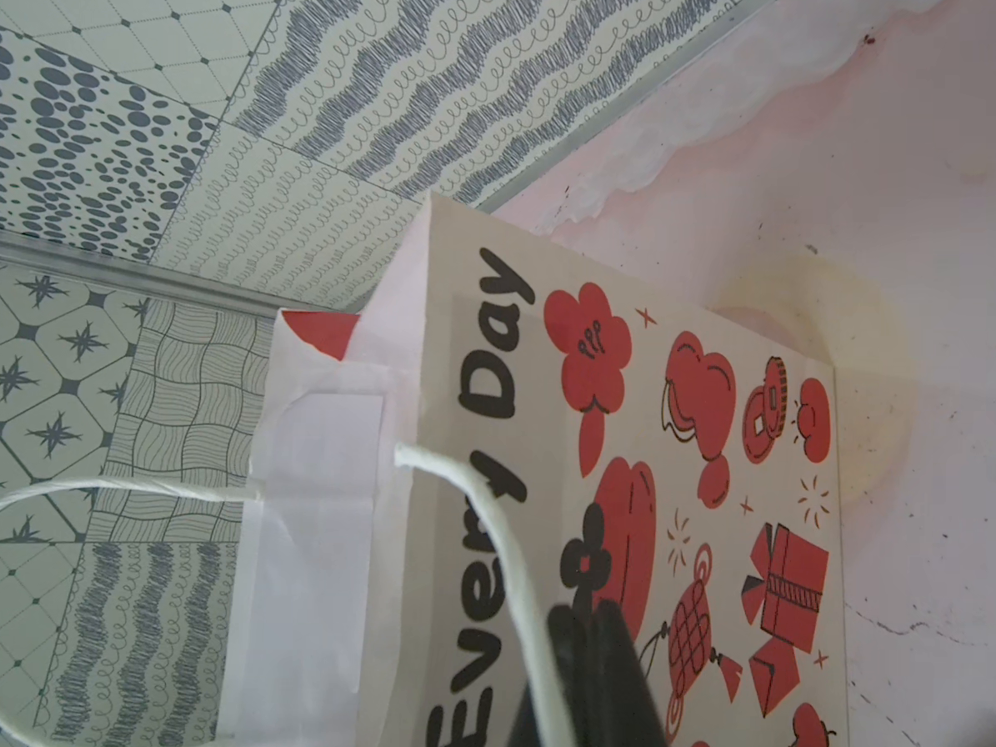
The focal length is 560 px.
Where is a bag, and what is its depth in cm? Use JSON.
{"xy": [644, 428], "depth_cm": 19.7}
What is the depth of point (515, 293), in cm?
16.3
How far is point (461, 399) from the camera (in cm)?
14.2
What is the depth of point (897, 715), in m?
0.265
